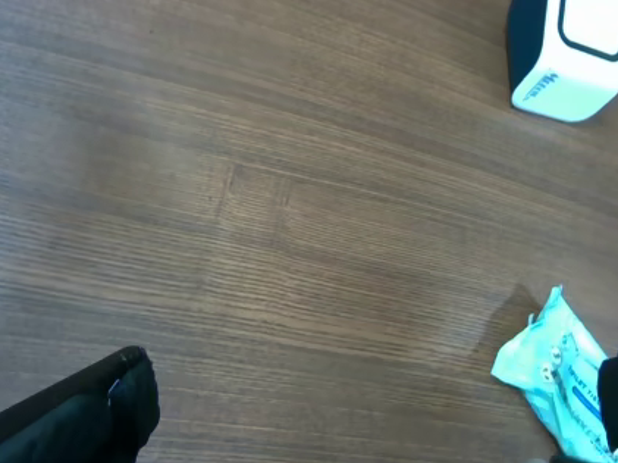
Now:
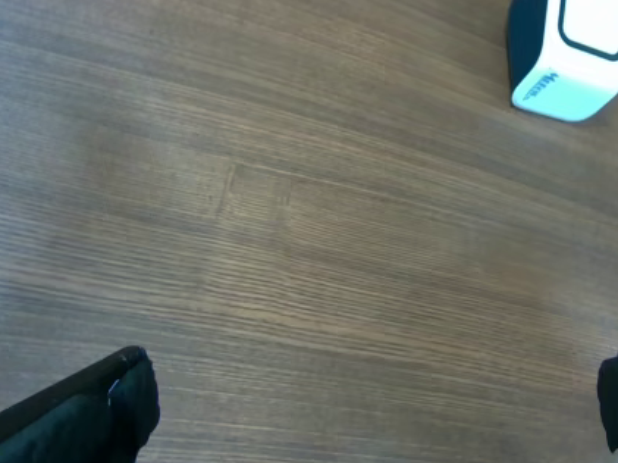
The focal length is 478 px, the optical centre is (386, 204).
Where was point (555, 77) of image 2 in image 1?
[555, 77]
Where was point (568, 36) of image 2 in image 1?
[568, 36]
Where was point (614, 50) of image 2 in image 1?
[614, 51]
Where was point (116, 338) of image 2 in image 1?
[116, 339]
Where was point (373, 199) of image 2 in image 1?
[372, 199]
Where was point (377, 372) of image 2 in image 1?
[377, 372]
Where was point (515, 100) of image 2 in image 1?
[515, 101]
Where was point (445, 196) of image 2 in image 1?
[444, 196]
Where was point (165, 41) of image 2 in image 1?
[164, 42]
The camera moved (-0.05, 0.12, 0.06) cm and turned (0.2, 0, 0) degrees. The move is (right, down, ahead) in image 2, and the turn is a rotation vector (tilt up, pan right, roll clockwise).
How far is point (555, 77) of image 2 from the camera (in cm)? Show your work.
Same point in image 1: (555, 77)
Lens distortion: small
Corrected for the turn = (555, 77) rotated by (-0.2, 0, 0) degrees = (555, 79)
Shift in y = 79 - 77 = 2 px, too small to triangulate
Estimated depth ≈ 38.4 cm
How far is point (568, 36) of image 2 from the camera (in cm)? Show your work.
Same point in image 1: (568, 36)
Lens distortion: small
Corrected for the turn = (568, 36) rotated by (-0.2, 0, 0) degrees = (568, 38)
Shift in y = 38 - 36 = 2 px, too small to triangulate
Estimated depth ≈ 37.7 cm
